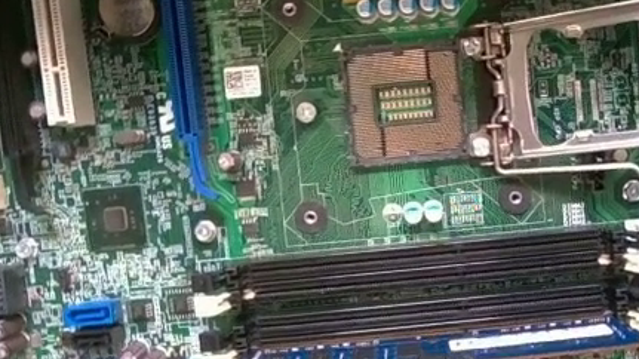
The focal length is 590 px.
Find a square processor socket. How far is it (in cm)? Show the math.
Position in the image: (405, 98)
Edge pixels: (348, 110), (460, 100)
Span in pixels = √((460 - 348)² + (110 - 100)²) = 112 px
Actual span ≈ 4.0 cm
Depth = focal length × actual span / span in pixels = 590 × 4.0 / 112 = 21.1 cm
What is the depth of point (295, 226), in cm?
21.6
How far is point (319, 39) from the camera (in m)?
0.211
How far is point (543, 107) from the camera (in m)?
0.213
